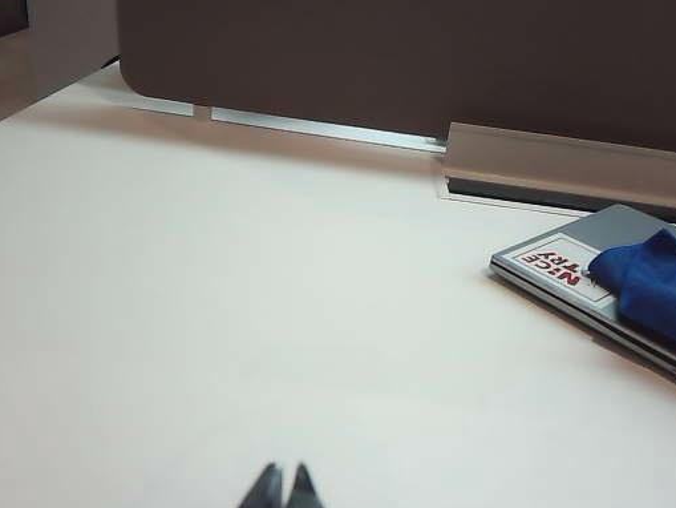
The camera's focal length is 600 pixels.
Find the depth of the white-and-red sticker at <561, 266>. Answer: around 497 millimetres
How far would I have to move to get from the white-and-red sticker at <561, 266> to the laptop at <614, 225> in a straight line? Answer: around 129 millimetres
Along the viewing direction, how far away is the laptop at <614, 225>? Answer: around 587 millimetres
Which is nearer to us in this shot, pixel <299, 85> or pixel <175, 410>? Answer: pixel <175, 410>
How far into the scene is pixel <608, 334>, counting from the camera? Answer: around 440 millimetres
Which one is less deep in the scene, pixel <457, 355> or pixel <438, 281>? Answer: pixel <457, 355>
